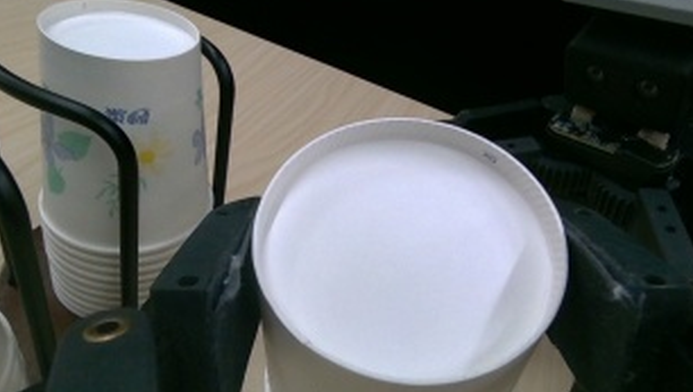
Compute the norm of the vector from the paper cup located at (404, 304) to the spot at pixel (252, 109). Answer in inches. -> The actual distance between the paper cup located at (404, 304) and the spot at pixel (252, 109) is close to 14.8 inches.
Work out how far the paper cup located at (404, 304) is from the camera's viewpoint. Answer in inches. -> The camera depth at the paper cup located at (404, 304) is 3.1 inches.
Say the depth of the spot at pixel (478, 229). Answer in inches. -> The spot at pixel (478, 229) sits 3.4 inches from the camera.
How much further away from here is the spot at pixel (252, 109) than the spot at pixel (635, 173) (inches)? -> From the camera, the spot at pixel (252, 109) is more distant than the spot at pixel (635, 173) by 10.1 inches.
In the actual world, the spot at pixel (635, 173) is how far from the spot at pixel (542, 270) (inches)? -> The distance of the spot at pixel (635, 173) from the spot at pixel (542, 270) is about 4.7 inches.
